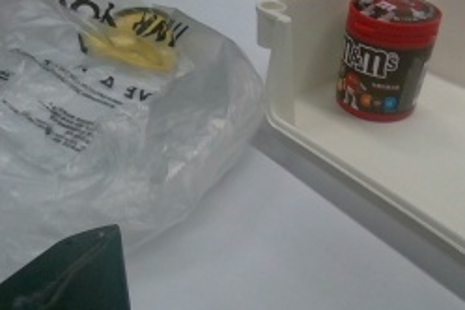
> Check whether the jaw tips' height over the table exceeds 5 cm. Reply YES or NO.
YES
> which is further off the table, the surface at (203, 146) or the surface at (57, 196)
The surface at (203, 146)
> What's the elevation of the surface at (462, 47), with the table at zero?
About 3 cm
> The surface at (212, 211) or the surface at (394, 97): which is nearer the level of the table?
The surface at (212, 211)
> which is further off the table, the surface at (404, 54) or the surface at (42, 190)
The surface at (404, 54)
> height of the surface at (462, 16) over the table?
About 5 cm
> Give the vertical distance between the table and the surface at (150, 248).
About 0 cm
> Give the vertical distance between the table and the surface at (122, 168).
About 3 cm
